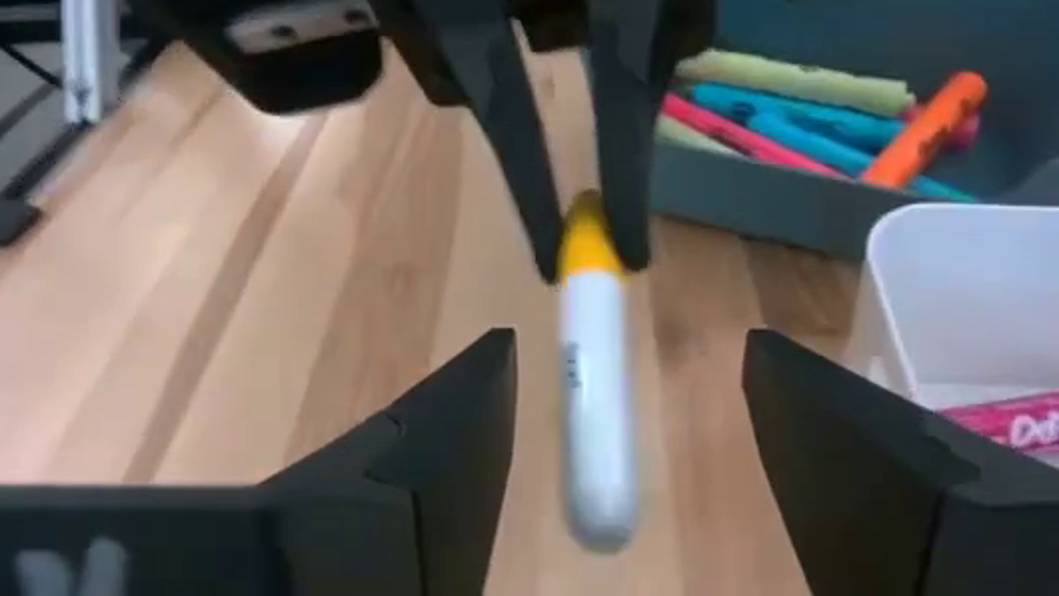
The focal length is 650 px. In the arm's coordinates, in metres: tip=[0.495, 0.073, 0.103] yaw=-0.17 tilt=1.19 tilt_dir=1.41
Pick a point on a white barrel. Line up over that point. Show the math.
White barrel: pixel (592, 417)
Going straight down, the gripper lands at: (634, 348)
Gap right in the image ≈ -0.007 m
Gap up in the image ≈ -0.014 m
Image right, in the arm's axes = (cos(yaw), sin(yaw)) = (cos(-0.17), sin(-0.17)) = (0.986, -0.169)
Image up, in the arm's axes = (-sin(yaw), cos(yaw)) = (0.169, 0.986)
Move = gap right × image right + gap up × image up = -0.007 × (0.986, -0.169) + (-0.014) × (0.169, 0.986) = (-0.009, -0.013) m
Goal = tip + move = (0.495, 0.073) + (-0.009, -0.013) = (0.486, 0.060) m
Length of the move = √((-0.009)² + (-0.013)²) = 0.016 m
Lined up before the move (within 0.02 m)? 0.016 < 0.02, so yes
